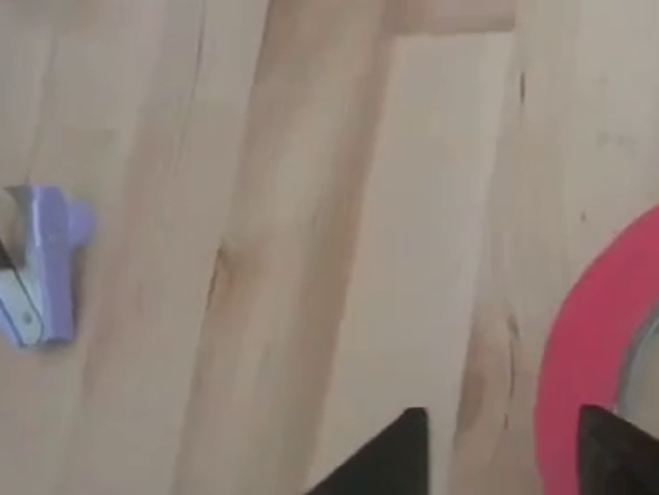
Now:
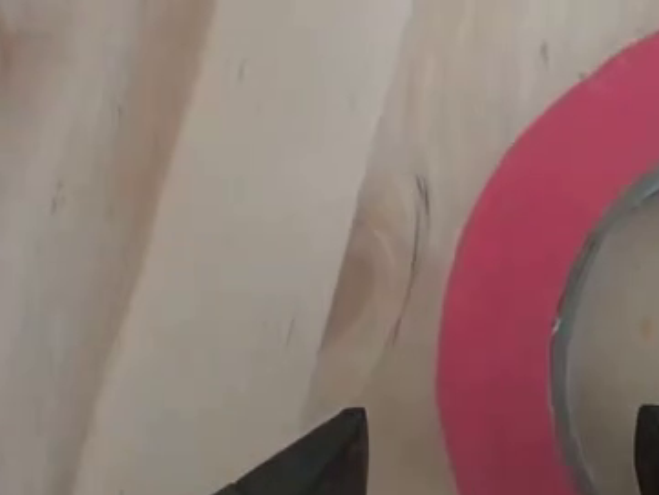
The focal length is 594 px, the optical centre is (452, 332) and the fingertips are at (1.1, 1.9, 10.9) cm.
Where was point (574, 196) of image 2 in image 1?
[614, 321]
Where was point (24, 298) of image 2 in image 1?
[249, 432]
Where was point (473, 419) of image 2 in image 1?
[567, 473]
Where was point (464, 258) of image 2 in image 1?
[547, 366]
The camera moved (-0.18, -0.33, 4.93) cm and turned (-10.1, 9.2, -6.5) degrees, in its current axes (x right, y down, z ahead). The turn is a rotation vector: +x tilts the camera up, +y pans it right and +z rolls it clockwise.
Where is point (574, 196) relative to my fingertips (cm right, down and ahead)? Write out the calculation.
Same point in image 1: (614, 321)
Lens distortion: small
Without the rotation = (614, 321) rotated by (10.1, -9.2, 6.5) degrees = (523, 230)
Parallax in x = 523 - 574 = -51 px
Pixels from centre = 523 - 452 = 71 px
Depth = (focal length × move right - pixels from centre × move ahead) / parallax = (594 × (-0.18) - 71 × 4.93) / (-51) = (-106.92 - 350.03) / (-51) = -456.95 / (-51) = 9.0 cm
Right of the camera = (x - centre x) × depth / focal length = (574 - 452) × 9.0 / 594 = 1.8 cm
Down from the camera = (y - centre y) × depth / focal length = (196 - 332) × 9.0 / 594 = -2.1 cm
From the fingertips = (right, down, depth) - fingertips = (1.8, -2.1, 9.0) - (1.1, 1.9, 10.9) = (0.7, -4.0, -1.9) cm
If I closed now, would that point be between the fingertips? no
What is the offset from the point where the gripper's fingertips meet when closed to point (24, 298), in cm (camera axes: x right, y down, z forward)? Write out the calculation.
Same point in image 1: (249, 432)
Lens distortion: small
Without the rotation = (249, 432) rotated by (10.1, -9.2, 6.5) degrees = (133, 299)
Parallax in x = 133 - 24 = 109 px
Pixels from centre = 133 - 452 = -319 px
Depth = (focal length × move right - pixels from centre × move ahead) / parallax = (594 × (-0.18) - (-319) × 4.93) / 109 = (-106.92 - (-1572.67)) / 109 = 1465.75 / 109 = 13.4 cm
Right of the camera = (x - centre x) × depth / focal length = (24 - 452) × 13.4 / 594 = -9.7 cm
Down from the camera = (y - centre y) × depth / focal length = (298 - 332) × 13.4 / 594 = -0.8 cm
From the fingertips = (right, down, depth) - fingertips = (-9.7, -0.8, 13.4) - (1.1, 1.9, 10.9) = (-10.8, -2.7, 2.5) cm
If I closed now, would that point be between the fingertips? no
